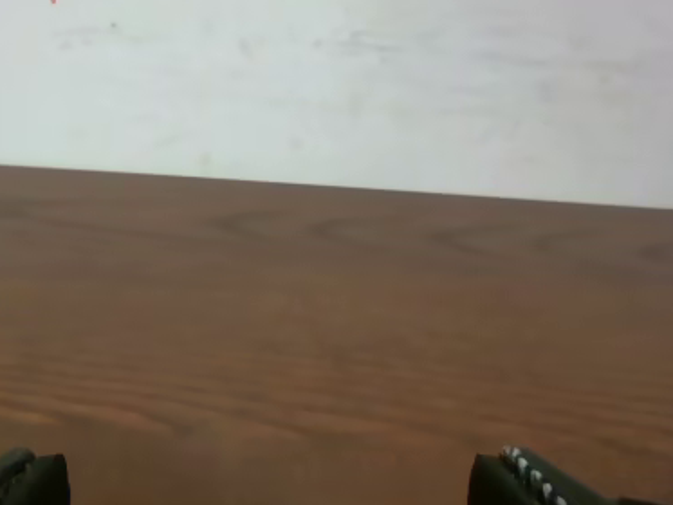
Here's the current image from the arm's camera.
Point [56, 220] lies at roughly 49.9 centimeters from the camera.
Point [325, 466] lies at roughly 30.6 centimeters from the camera.
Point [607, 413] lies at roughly 37.4 centimeters from the camera.
